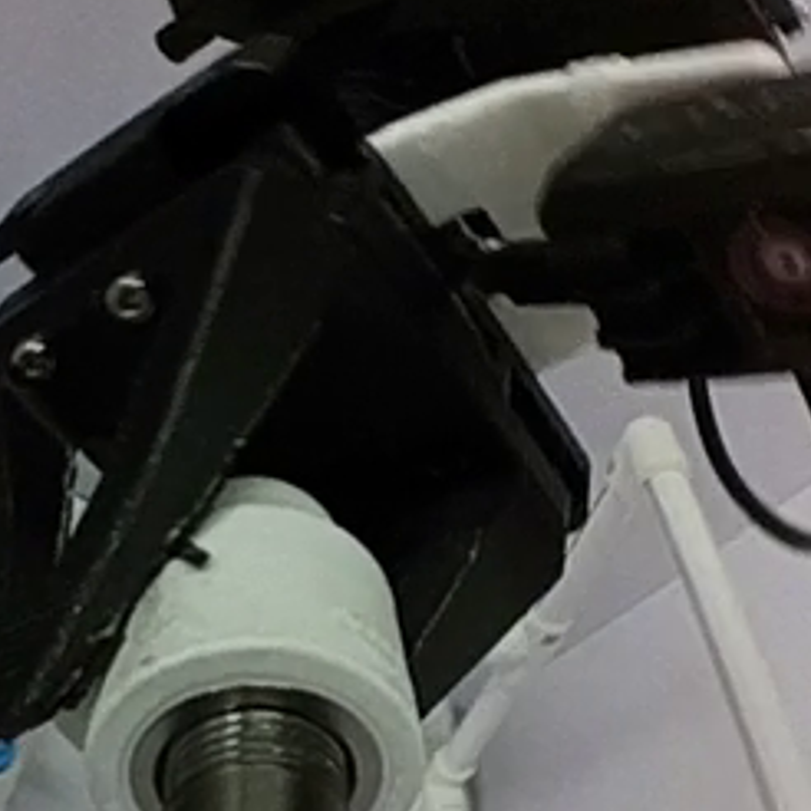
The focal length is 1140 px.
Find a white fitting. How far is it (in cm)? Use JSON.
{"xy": [285, 601], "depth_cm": 12.0}
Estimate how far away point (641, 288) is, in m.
0.143
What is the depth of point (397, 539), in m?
0.177
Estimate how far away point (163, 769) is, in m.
0.121
